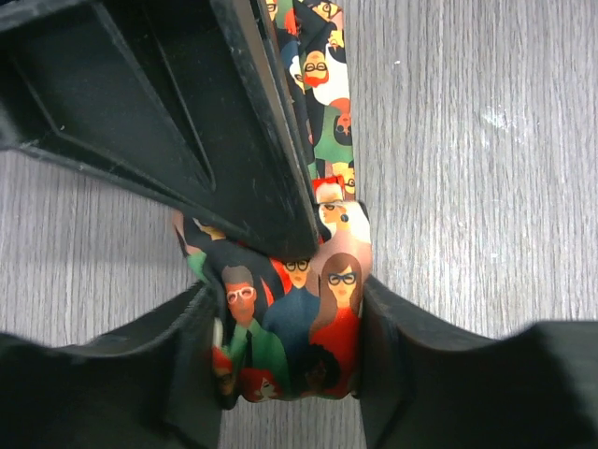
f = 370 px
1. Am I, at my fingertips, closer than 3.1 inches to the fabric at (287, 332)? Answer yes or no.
yes
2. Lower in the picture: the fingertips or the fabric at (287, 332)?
the fabric at (287, 332)
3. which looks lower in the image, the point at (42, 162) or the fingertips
the fingertips
